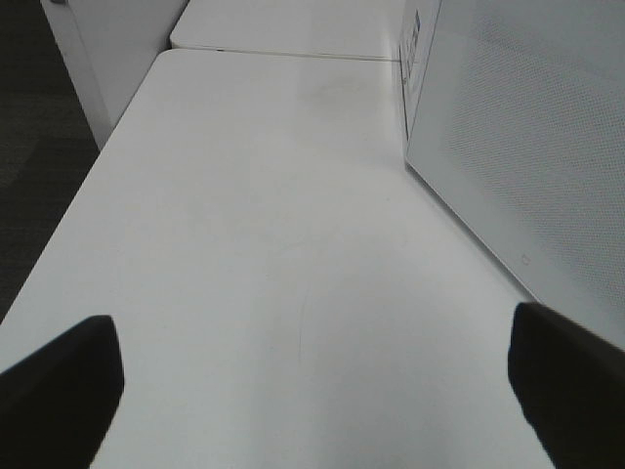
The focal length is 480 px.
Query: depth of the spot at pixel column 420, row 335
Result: About 0.399 meters.
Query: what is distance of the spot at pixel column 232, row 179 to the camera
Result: About 0.523 meters.
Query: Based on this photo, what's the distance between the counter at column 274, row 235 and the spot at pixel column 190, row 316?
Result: About 0.111 meters.
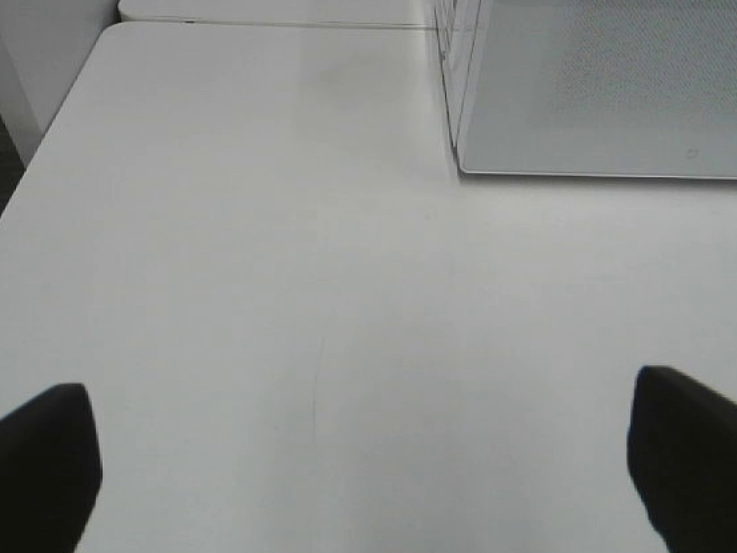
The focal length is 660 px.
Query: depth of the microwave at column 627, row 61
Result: About 0.450 meters.
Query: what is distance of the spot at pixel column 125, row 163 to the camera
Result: About 0.539 meters.
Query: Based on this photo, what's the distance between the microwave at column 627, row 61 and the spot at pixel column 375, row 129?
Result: About 0.214 meters.
